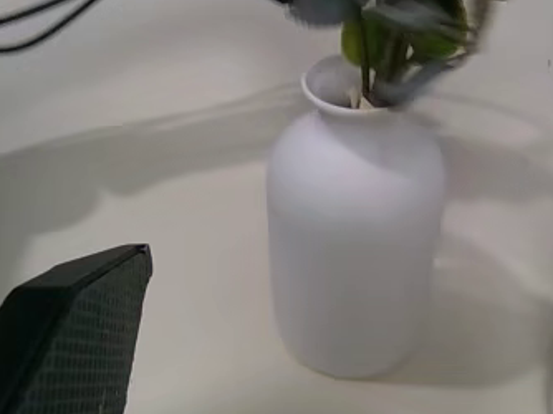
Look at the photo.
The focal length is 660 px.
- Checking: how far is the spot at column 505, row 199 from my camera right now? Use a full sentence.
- The distance between the lens and the spot at column 505, row 199 is 0.392 m.
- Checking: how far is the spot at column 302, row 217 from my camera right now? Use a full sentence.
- The distance between the lens and the spot at column 302, row 217 is 0.255 m.
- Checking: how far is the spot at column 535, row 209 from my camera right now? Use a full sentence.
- The distance between the lens and the spot at column 535, row 209 is 0.384 m.
